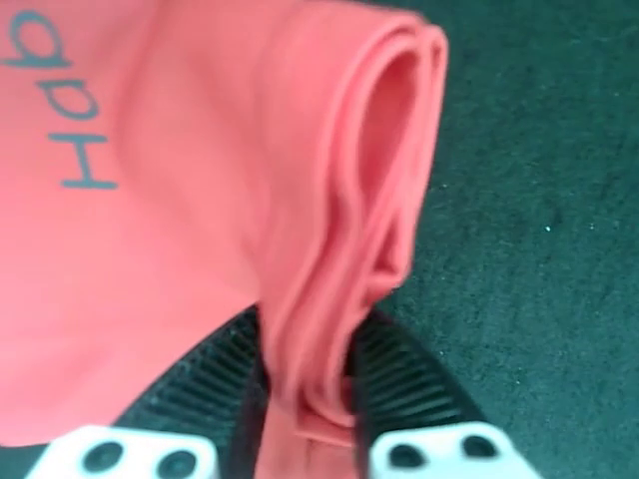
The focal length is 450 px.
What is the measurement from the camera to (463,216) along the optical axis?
0.503 feet

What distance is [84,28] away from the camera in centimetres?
13.3

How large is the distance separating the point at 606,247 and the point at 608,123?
0.138ft

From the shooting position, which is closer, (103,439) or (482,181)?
(103,439)

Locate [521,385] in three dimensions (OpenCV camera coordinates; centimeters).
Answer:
(7.9, 5.8, 17.3)

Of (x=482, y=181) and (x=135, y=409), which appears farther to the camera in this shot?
(x=482, y=181)

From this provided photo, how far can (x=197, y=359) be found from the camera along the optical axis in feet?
0.330

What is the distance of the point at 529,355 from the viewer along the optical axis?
170mm

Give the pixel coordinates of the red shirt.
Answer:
(151, 220)

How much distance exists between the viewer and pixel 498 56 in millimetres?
137

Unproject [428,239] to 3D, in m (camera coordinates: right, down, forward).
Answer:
(0.040, 0.003, 0.157)

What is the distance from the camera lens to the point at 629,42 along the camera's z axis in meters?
0.133

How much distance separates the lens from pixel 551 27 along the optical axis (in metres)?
0.134

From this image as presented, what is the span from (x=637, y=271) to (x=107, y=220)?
181 millimetres

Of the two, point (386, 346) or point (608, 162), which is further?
point (608, 162)

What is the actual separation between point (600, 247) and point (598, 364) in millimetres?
46

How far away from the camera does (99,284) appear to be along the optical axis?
6.27 inches

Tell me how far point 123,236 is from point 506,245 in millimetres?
131
